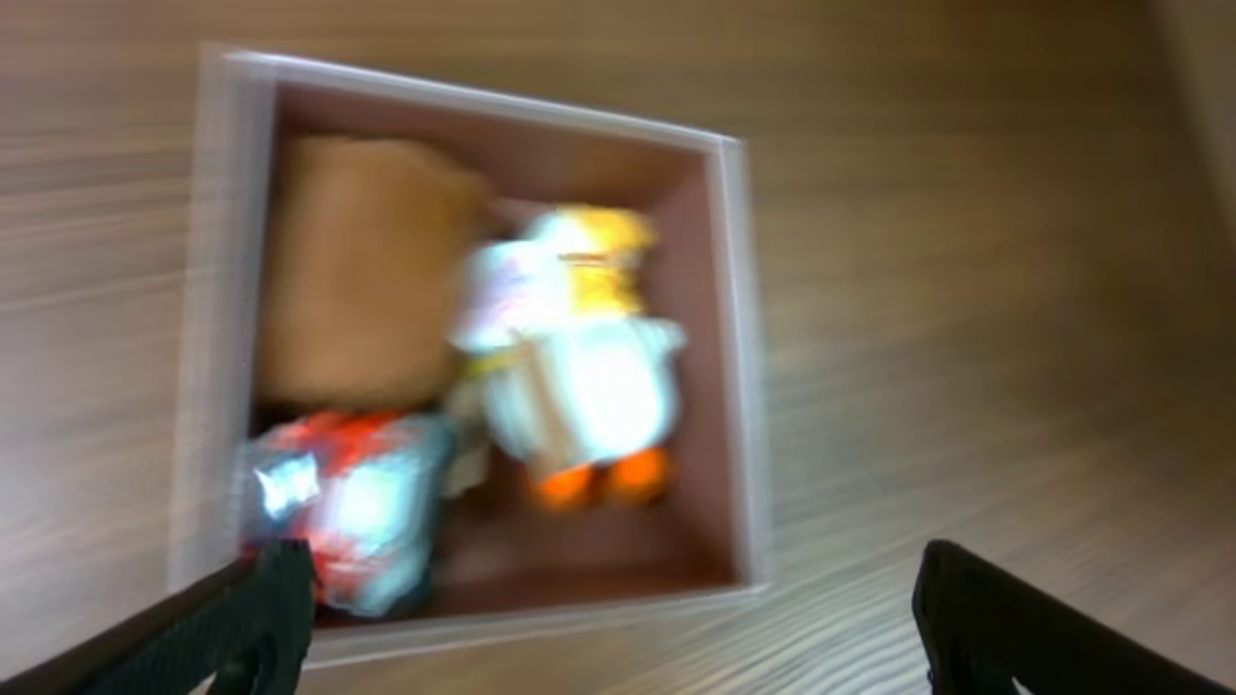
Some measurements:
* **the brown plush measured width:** 6.6 centimetres
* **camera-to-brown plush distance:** 21.2 centimetres
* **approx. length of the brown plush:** 9.8 centimetres
